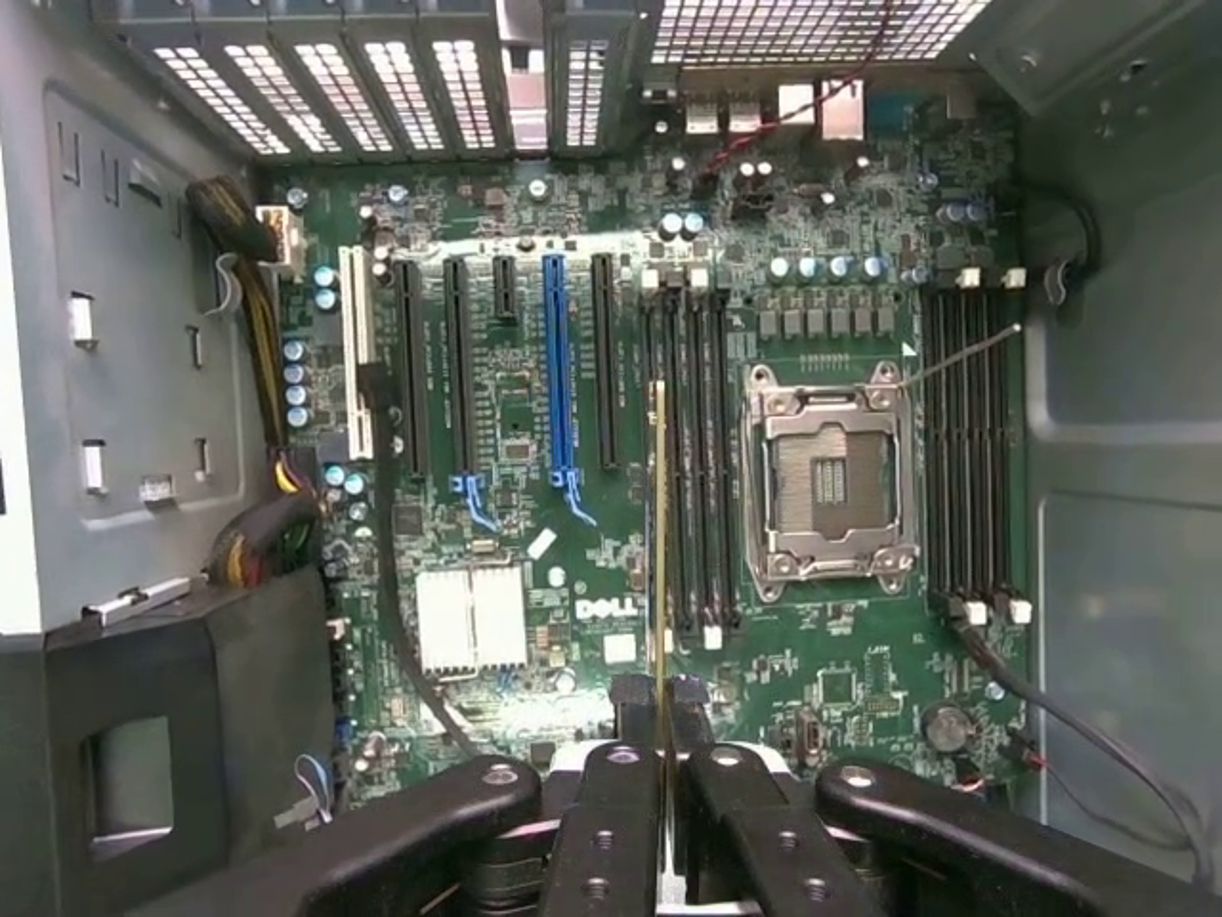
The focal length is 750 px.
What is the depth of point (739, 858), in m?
0.083
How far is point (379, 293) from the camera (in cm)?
31.4
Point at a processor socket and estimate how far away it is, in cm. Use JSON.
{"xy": [829, 495], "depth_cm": 32.7}
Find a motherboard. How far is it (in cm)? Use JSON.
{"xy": [642, 348], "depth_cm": 32.1}
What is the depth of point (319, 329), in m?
0.309
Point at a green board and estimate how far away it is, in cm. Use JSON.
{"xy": [846, 658], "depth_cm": 33.4}
